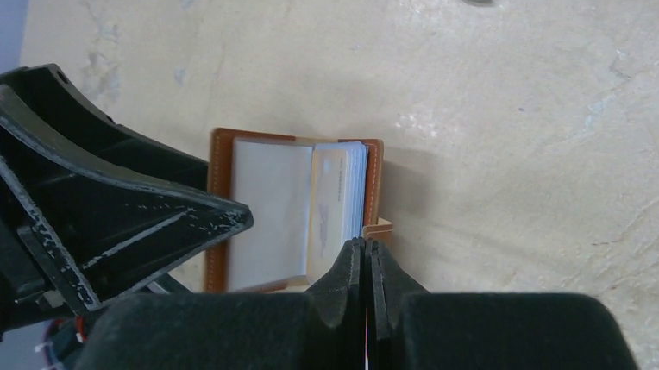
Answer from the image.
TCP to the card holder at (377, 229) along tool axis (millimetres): 39
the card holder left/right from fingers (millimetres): right by 5
